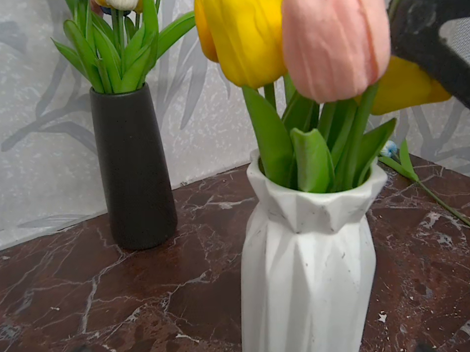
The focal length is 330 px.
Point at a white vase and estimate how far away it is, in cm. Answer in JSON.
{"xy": [307, 248], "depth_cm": 16.7}
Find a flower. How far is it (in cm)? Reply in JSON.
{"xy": [336, 37], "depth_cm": 10.5}
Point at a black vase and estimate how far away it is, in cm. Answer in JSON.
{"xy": [141, 209], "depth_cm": 45.6}
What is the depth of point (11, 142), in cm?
48.9
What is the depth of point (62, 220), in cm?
56.9
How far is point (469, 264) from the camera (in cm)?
45.5
